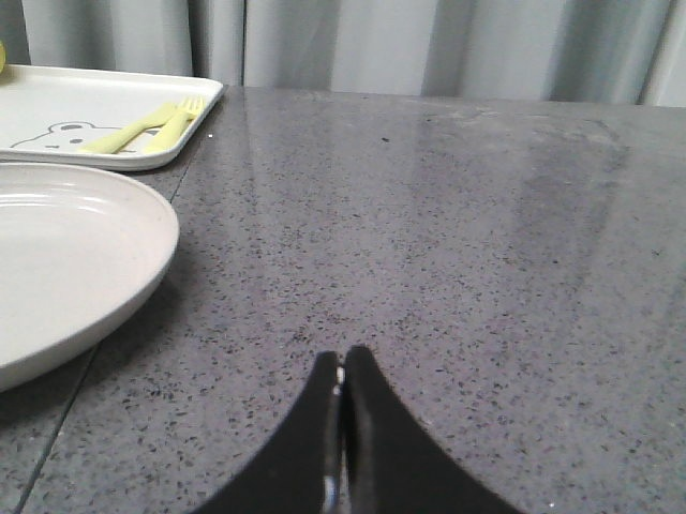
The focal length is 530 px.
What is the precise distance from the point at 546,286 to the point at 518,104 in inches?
17.80

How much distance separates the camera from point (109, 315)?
0.200 m

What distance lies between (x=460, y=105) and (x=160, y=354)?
539mm

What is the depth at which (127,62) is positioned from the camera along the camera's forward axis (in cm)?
66.1

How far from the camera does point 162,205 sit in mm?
286

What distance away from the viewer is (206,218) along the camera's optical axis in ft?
1.107

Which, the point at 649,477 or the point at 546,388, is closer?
the point at 649,477

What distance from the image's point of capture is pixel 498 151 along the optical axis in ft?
1.656

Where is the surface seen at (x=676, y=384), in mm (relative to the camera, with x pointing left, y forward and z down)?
(-147, 232, 61)

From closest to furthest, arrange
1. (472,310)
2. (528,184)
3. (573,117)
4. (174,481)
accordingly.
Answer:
(174,481) < (472,310) < (528,184) < (573,117)

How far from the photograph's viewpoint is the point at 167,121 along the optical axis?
46.6 cm

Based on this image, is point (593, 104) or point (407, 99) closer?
point (407, 99)

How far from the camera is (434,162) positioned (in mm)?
467

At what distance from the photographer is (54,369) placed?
0.212 metres

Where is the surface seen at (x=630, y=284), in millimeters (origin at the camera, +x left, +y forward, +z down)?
(-166, 304, 23)

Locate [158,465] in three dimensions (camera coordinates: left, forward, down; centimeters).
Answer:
(6.1, 17.8, 7.4)

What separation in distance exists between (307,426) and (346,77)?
0.659 m

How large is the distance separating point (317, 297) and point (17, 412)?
135 millimetres

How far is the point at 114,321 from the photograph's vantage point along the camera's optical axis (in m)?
0.205

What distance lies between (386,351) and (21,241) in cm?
21.2

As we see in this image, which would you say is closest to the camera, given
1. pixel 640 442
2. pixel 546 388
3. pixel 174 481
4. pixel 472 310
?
pixel 174 481

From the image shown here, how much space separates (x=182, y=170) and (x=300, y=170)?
0.298 feet

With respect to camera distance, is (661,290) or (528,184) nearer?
(661,290)
